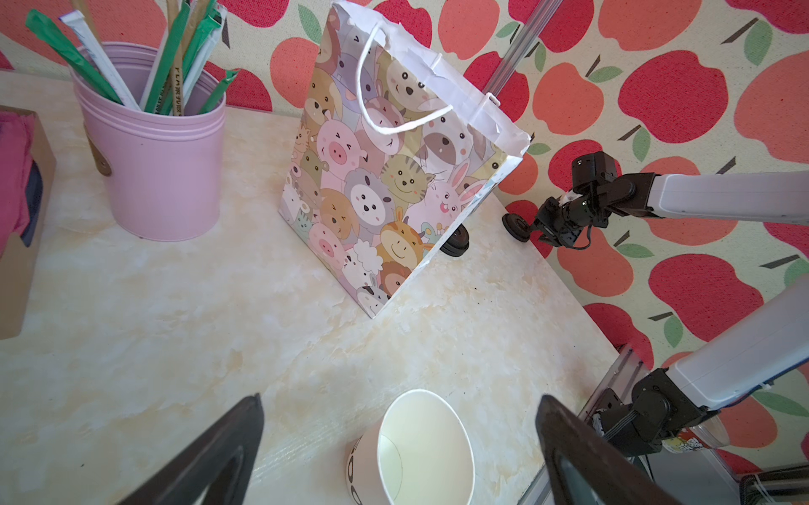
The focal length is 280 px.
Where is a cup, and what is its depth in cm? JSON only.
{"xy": [411, 461], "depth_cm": 31.0}
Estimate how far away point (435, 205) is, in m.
0.280
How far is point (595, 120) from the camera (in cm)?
69.2
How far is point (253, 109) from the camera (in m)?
0.583
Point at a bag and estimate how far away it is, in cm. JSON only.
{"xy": [408, 146], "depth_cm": 27.1}
